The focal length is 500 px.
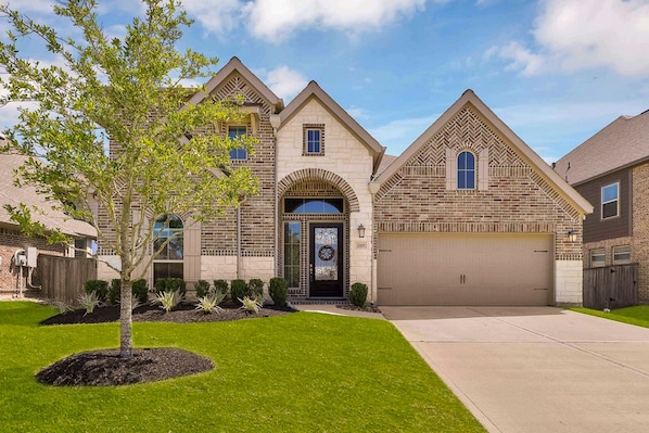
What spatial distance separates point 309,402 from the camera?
5.80 metres

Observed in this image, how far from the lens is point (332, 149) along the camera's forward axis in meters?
15.1

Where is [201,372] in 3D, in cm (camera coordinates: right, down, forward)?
(-164, 208, 677)

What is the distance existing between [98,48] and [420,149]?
10036mm

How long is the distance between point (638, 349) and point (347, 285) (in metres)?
8.26

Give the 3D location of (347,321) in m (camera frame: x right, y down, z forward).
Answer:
(0.52, 2.32, 11.12)

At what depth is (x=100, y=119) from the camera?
6950mm

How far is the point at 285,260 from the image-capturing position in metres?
15.9

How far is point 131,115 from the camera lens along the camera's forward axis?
23.2 ft

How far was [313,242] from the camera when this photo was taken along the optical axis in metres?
16.0

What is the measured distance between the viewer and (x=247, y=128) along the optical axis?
15.1m

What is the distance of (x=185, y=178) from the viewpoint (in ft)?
23.8

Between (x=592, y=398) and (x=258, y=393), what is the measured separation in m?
4.16

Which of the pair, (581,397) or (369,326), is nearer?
(581,397)

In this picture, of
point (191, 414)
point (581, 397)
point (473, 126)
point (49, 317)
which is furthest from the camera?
point (473, 126)

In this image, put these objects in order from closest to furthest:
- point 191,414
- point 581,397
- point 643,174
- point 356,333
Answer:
1. point 191,414
2. point 581,397
3. point 356,333
4. point 643,174

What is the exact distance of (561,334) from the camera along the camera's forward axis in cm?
1069

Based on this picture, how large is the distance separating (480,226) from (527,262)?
1955 mm

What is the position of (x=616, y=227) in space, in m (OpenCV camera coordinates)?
(11.96, 0.44, 20.44)

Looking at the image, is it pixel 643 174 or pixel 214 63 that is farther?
pixel 643 174

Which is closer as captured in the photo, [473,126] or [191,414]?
[191,414]

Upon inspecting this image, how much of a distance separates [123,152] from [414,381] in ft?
17.0

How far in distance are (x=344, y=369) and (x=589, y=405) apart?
3.13 metres
